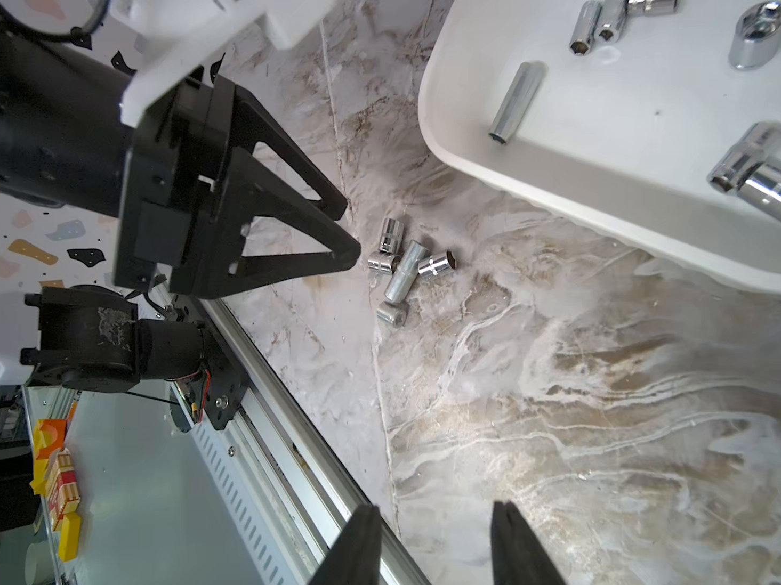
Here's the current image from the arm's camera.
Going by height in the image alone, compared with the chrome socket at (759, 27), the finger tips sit lower.
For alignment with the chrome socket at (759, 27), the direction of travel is right.
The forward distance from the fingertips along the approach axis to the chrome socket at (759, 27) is 15.7 centimeters.
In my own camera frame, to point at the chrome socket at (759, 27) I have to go up.
